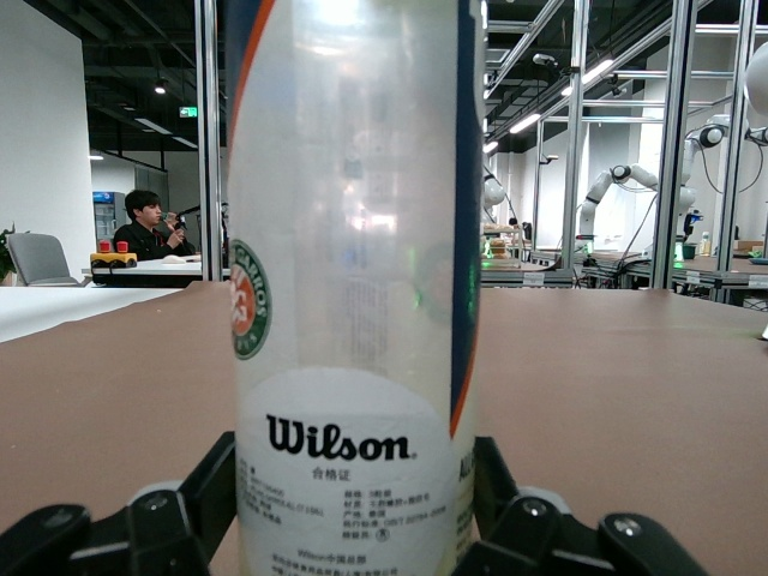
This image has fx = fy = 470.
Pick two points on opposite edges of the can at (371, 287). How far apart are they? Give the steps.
Actual size ≈ 6.4 cm
Opposite edges: (232, 287), (478, 287)
Size in the image = 478 - 232 = 246 px
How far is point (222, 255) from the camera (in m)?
1.207
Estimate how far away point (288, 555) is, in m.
0.116
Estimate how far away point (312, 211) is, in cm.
10.6
